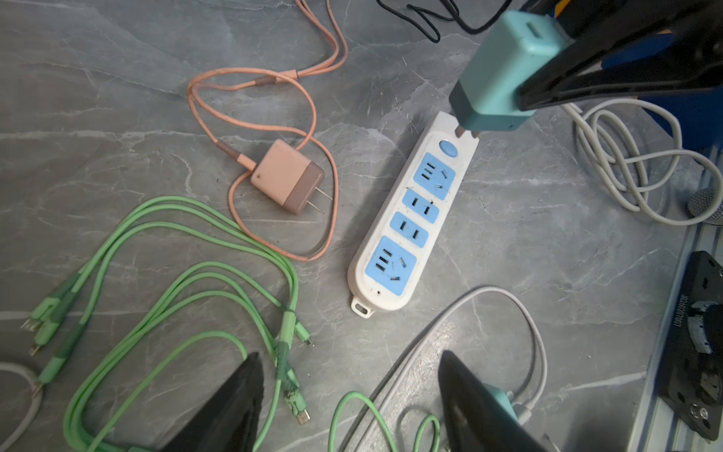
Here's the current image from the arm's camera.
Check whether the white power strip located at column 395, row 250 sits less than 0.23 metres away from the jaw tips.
yep
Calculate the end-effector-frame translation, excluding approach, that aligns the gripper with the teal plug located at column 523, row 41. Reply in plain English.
The offset is 0.070 metres right and 0.103 metres up.
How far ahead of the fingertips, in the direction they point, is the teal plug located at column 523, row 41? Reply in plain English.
That'd be 0.062 metres.
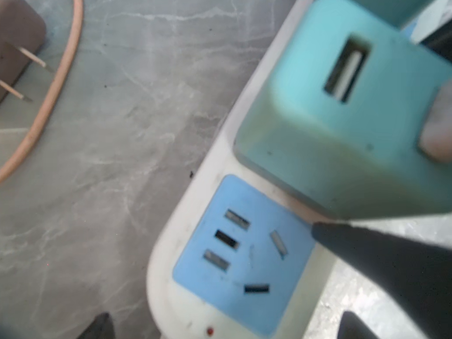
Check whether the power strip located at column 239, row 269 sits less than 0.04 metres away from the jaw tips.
yep
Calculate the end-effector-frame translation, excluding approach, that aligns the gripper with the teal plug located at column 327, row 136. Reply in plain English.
The offset is 0.017 metres right and 0.069 metres up.
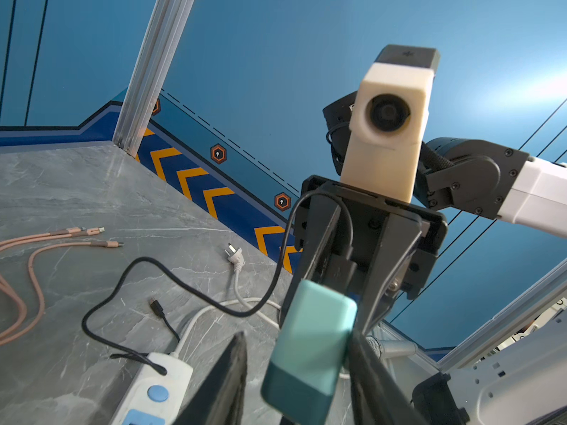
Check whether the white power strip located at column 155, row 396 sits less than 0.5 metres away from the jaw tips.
yep
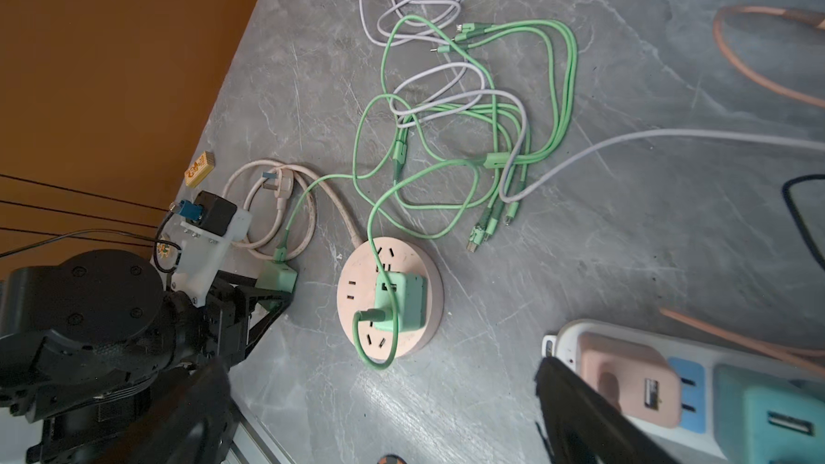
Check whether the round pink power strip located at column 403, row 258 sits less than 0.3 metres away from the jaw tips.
yep
